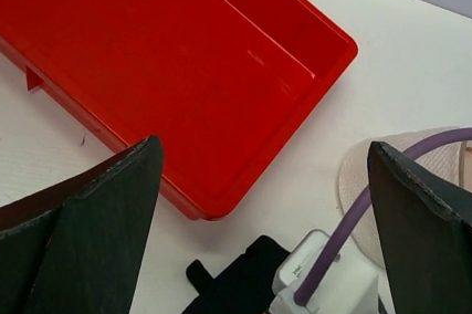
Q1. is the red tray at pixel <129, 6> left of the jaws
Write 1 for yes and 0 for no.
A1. 1

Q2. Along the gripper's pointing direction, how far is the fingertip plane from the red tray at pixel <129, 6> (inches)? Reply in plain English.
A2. To be level with the red tray at pixel <129, 6>, the gripper must still advance 12.9 in.

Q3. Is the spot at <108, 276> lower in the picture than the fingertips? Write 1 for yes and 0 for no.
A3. 1.

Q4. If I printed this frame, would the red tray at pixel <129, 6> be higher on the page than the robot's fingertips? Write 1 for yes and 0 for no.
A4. 1.

